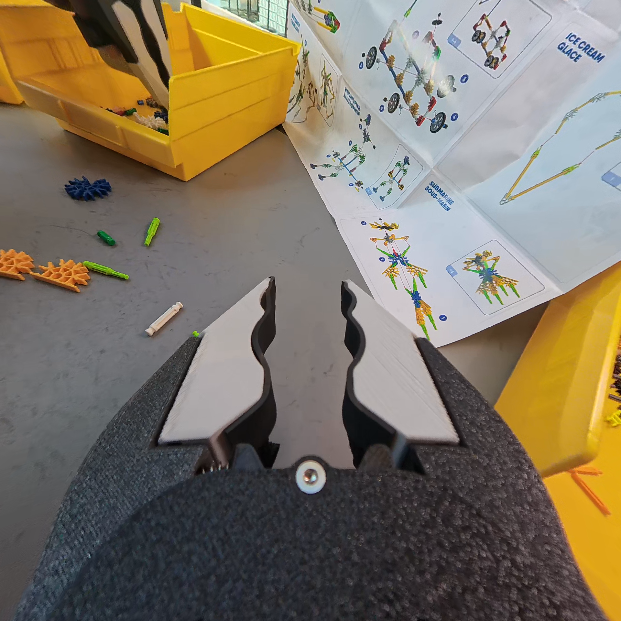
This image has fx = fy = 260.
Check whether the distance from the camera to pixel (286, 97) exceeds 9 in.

yep

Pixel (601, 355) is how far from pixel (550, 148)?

approximately 8.1 in

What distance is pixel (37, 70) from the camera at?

approximately 11.7 in

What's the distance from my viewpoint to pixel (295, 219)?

approximately 12.4 in

